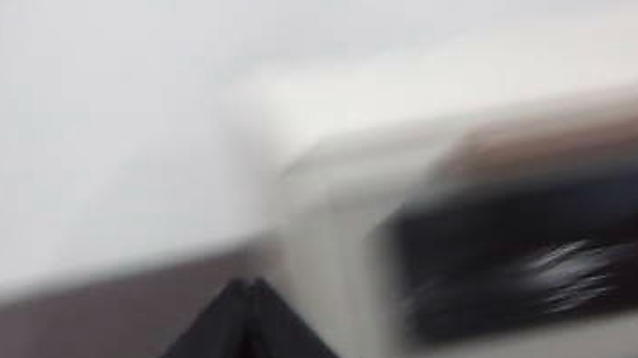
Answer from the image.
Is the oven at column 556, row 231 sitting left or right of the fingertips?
right
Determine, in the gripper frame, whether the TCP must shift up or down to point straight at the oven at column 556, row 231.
down
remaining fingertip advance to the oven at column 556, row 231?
29.0 centimeters
